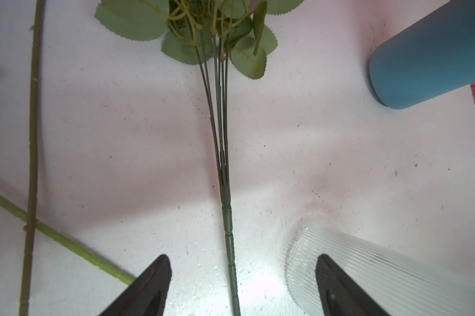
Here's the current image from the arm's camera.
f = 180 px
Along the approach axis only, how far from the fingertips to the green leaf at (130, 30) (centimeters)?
Around 11.5 cm to go.

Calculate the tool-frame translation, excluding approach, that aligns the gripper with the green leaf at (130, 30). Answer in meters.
Go 0.088 m left and 0.110 m up.

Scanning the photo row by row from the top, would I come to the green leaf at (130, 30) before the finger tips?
Yes.

